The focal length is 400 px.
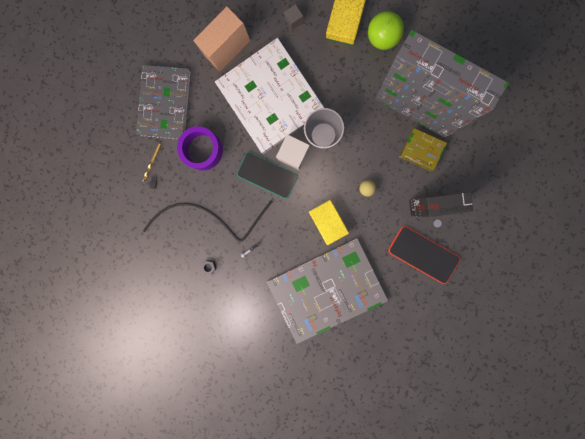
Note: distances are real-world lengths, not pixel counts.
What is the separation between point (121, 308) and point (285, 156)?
57.6cm

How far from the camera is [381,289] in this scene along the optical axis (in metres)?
0.974

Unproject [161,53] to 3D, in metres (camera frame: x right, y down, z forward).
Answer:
(-0.330, -0.420, 1.017)

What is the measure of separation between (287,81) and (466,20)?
454mm

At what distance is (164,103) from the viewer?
39.35 inches

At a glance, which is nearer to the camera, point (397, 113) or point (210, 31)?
point (210, 31)

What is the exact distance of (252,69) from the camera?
977mm

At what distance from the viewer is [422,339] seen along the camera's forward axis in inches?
38.87

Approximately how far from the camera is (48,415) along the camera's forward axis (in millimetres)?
1057

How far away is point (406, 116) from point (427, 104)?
0.461ft

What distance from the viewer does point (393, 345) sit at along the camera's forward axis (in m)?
0.993

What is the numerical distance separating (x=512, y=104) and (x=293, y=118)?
20.60 inches

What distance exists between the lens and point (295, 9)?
37.74 inches

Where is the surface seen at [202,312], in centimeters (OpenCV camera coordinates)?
(-22.8, 23.5, 102.3)

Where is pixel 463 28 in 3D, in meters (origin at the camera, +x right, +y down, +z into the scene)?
(0.410, -0.459, 0.966)

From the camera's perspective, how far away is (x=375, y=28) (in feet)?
3.003

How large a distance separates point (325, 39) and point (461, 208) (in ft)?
1.723

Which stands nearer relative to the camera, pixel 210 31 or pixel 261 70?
pixel 210 31

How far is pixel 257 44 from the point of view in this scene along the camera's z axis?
100.0 centimetres

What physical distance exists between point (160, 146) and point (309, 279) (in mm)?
502
